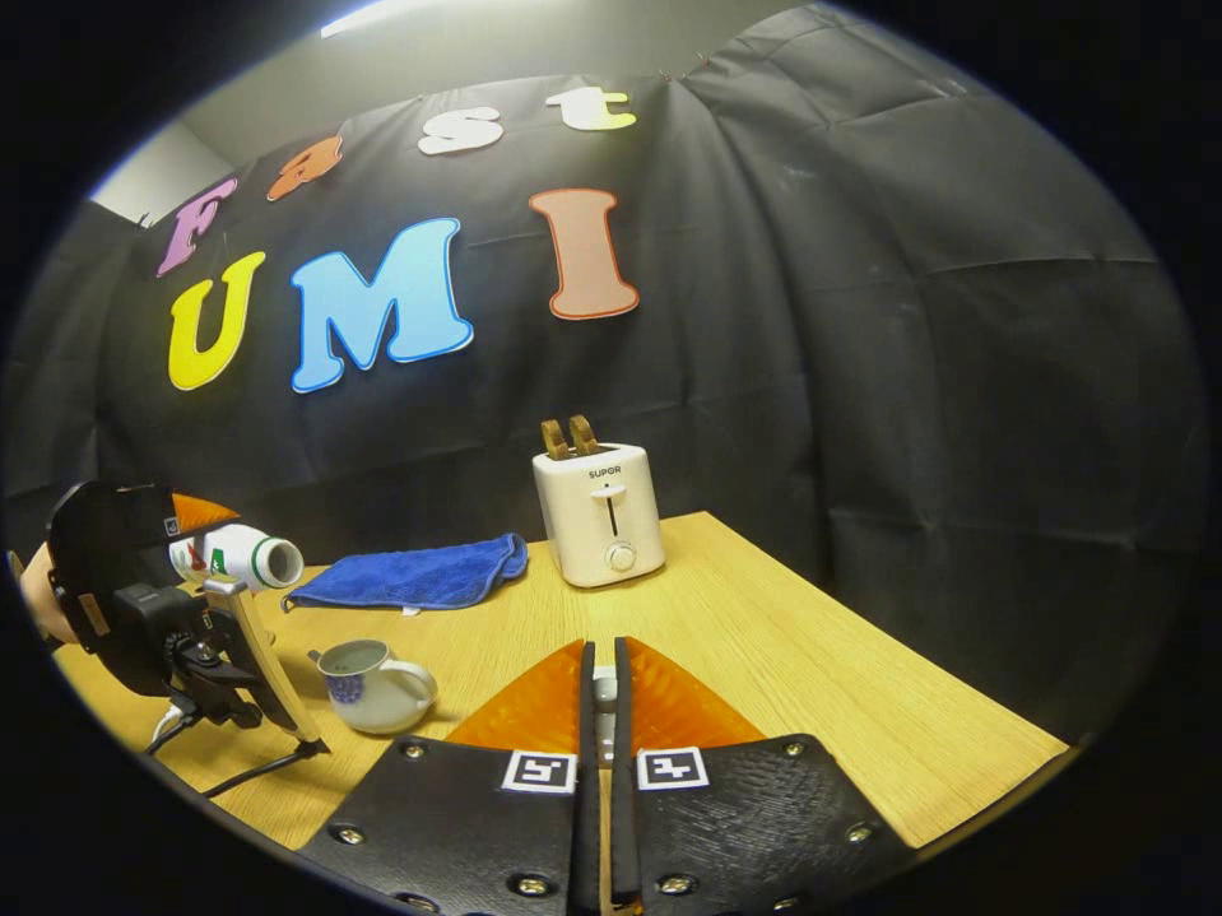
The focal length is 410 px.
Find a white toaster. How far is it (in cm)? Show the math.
Location: (598, 503)
Endpoints: (544, 524), (656, 503)
Apparent size = √((656 - 544)² + (524 - 503)²) = 114 px
Real size ≈ 13.0 cm
Distance from the camera = focal length · real size / apparent size = 410 · 13.0 / 114 = 46.8 cm
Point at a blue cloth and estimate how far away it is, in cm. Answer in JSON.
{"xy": [433, 580], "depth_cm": 46.5}
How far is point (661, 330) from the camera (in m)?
0.698
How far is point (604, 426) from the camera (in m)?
0.703
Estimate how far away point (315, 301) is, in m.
0.581
